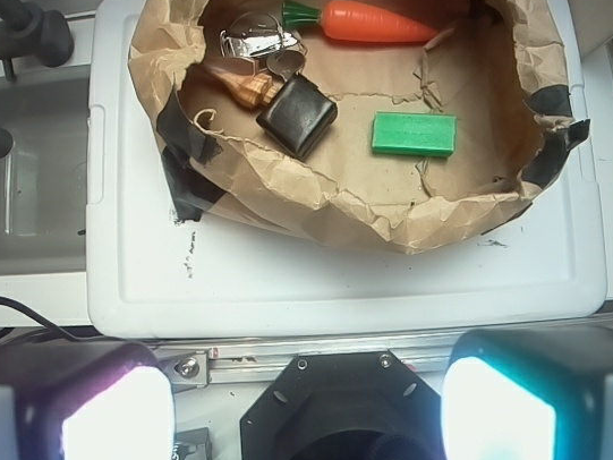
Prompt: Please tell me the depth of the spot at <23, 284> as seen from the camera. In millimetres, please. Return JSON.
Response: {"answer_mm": 283}

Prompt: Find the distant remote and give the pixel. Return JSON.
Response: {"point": null}

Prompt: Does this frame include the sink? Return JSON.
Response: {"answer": true}

